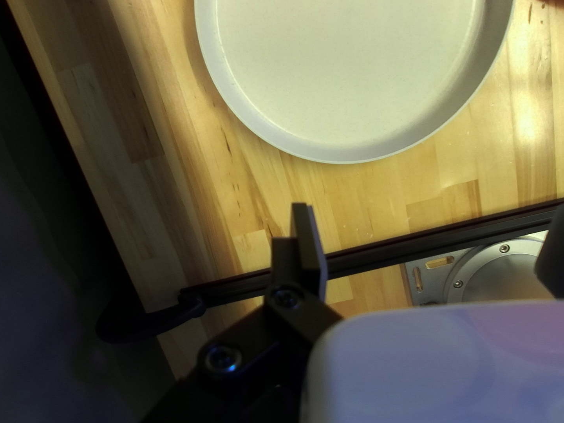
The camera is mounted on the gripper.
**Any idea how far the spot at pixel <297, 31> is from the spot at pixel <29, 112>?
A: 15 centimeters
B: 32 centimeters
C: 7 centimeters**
B

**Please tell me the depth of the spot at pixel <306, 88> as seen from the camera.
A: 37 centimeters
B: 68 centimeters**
A

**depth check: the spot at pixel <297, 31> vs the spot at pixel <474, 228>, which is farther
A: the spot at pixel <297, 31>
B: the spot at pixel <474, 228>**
B

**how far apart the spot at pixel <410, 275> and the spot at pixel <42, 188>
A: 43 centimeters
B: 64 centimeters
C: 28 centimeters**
A

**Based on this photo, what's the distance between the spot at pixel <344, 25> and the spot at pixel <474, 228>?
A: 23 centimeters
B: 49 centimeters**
A

